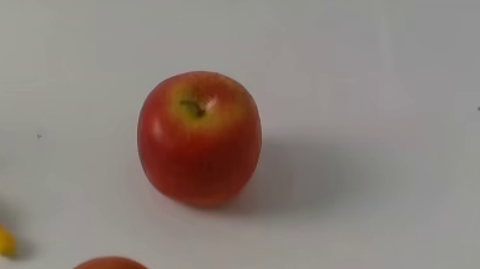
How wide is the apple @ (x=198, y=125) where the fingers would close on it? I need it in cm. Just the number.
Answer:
7.6
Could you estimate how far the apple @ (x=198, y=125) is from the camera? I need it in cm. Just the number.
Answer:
44.6
